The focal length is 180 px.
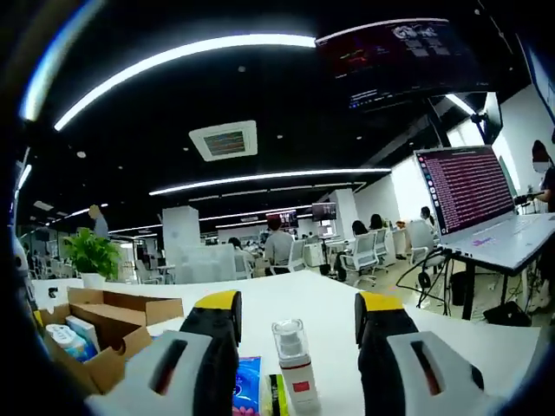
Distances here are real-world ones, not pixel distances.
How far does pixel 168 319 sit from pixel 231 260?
3.079 ft

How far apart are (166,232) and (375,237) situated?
18.461ft

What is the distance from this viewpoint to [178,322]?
0.37m

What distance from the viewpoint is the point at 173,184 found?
3.51m

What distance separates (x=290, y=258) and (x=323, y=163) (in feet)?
8.45

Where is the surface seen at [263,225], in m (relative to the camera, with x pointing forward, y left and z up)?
(4.972, 0.804, -0.392)

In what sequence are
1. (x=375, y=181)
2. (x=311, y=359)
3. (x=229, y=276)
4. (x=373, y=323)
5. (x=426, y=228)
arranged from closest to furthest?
(x=373, y=323) < (x=311, y=359) < (x=229, y=276) < (x=426, y=228) < (x=375, y=181)

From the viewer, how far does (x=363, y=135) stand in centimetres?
321.3

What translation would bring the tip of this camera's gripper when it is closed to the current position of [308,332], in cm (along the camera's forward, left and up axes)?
(19.2, -2.1, -19.6)

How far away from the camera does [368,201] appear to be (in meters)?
5.20

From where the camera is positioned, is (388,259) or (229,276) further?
(388,259)

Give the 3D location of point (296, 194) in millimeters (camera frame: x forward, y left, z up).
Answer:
(5196, -104, 483)

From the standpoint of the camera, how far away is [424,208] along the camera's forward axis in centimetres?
301.1

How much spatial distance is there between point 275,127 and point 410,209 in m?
3.86

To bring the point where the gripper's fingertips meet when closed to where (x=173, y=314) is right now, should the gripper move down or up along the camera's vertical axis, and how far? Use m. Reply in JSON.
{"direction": "down", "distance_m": 0.148}

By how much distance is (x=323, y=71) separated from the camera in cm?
170.1

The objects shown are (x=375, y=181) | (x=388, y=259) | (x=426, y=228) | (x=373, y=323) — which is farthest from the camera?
(x=375, y=181)

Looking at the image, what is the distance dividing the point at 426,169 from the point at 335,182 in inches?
184.61

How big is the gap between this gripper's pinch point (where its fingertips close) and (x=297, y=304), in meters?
0.44

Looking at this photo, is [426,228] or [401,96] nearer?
[401,96]

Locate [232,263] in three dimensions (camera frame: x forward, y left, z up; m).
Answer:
(1.144, 0.399, -0.351)

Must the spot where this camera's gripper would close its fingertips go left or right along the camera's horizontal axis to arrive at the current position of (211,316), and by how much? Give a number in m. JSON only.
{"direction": "left", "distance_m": 0.050}

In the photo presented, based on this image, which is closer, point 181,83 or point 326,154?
point 181,83

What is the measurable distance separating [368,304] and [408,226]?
8.873ft

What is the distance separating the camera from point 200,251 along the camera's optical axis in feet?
3.75

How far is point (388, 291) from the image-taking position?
7.284 feet

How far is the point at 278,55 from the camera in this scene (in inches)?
55.84
